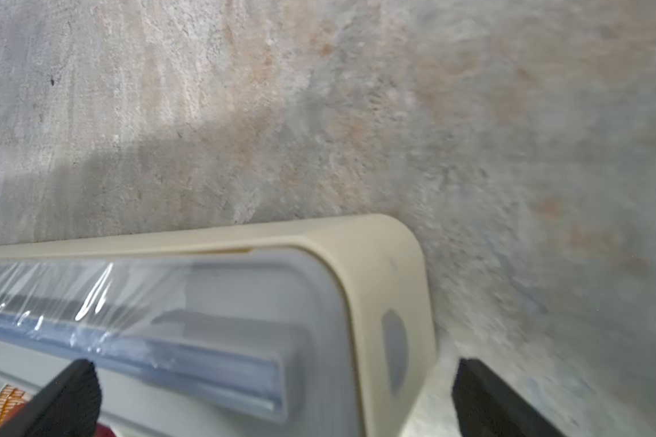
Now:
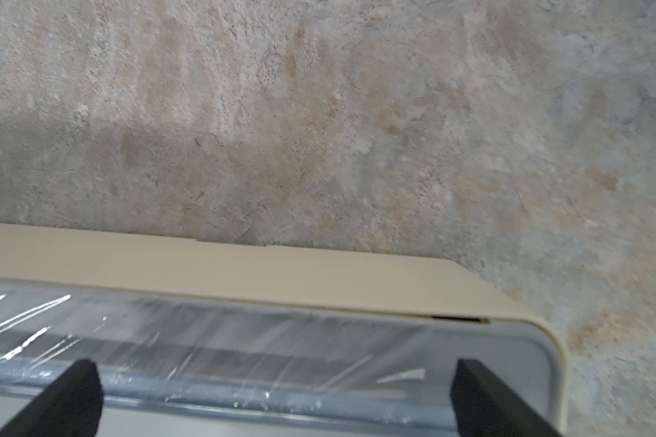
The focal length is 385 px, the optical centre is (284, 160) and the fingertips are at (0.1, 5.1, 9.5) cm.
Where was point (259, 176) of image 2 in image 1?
[224, 148]
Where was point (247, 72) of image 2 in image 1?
[200, 58]
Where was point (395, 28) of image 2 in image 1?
out of view
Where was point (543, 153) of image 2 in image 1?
out of view
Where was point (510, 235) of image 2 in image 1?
[515, 120]
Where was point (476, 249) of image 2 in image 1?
[467, 155]
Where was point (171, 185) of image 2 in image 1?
[170, 178]
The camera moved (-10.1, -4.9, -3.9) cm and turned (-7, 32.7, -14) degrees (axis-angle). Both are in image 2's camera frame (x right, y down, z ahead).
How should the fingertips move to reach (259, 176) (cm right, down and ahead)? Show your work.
In image 1: (224, 148)
Lens distortion: small
Without the rotation = (224, 148) rotated by (7, -32.7, 14) degrees = (-44, 36)
Parallax in x = -44 − 259 = -303 px
Pixels from centre = -44 − 284 = -328 px
Depth = (focal length × move right − pixels from centre × move ahead) / parallax = (385 × (-10.1) − (-328) × (-3.9)) / (-303) = (-3888.5 − 1279.2) / (-303) = -5167.7 / (-303) = 17.1 cm
Right of the camera = (x − centre x) × depth / focal length = (259 − 284) × 17.1 / 385 = -1.1 cm
Down from the camera = (y − centre y) × depth / focal length = (176 − 160) × 17.1 / 385 = 0.7 cm
From the fingertips = (right, down, depth) − fingertips = (-1.1, 0.7, 17.1) − (0.1, 5.1, 9.5) = (-1.2, -4.4, 7.6) cm
Would the fingertips close on that exact spot? no
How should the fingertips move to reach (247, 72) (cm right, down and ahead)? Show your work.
In image 1: (200, 58)
Lens distortion: small
Without the rotation = (200, 58) rotated by (7, -32.7, 14) degrees = (-59, -102)
Parallax in x = -59 − 247 = -306 px
Pixels from centre = -59 − 284 = -343 px
Depth = (focal length × move right − pixels from centre × move ahead) / parallax = (385 × (-10.1) − (-343) × (-3.9)) / (-306) = (-3888.5 − 1337.7) / (-306) = -5226.2 / (-306) = 17.1 cm
Right of the camera ≈ -1.6 cm
Down from the camera ≈ -3.7 cm
From the fingertips = (right, down, depth) − fingertips = (-1.6, -3.7, 17.1) − (0.1, 5.1, 9.5) = (-1.7, -8.8, 7.6) cm
Would the fingertips close on that exact spot? no
